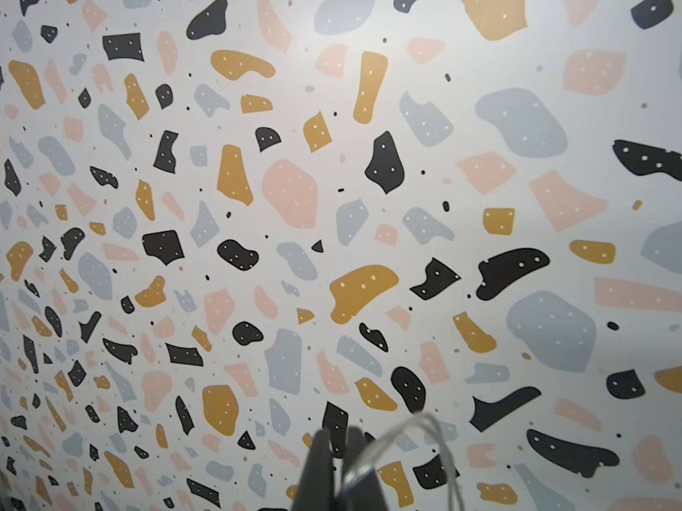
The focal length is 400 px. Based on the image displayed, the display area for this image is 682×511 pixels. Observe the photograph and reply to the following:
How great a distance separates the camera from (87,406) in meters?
0.597

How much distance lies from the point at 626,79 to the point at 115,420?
0.668 metres

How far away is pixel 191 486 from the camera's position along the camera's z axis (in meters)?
0.548

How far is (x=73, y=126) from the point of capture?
1.455 ft

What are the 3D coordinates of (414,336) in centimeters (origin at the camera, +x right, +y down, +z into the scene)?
(6.2, 6.2, 34.8)

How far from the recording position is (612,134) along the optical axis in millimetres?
248

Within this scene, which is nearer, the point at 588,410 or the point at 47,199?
the point at 588,410

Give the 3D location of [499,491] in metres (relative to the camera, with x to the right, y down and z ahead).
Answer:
(0.134, 0.184, 0.359)

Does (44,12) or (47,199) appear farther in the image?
(47,199)

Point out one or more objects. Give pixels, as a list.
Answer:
- string lights (422,416)

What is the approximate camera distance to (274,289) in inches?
15.64

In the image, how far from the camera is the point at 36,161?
1.584 ft

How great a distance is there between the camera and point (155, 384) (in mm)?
518

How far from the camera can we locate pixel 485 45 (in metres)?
0.262

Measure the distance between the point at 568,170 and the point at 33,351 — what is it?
72.3 cm

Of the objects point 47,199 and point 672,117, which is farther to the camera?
point 47,199

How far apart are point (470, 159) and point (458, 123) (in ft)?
0.085

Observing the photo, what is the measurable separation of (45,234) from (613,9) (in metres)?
0.624
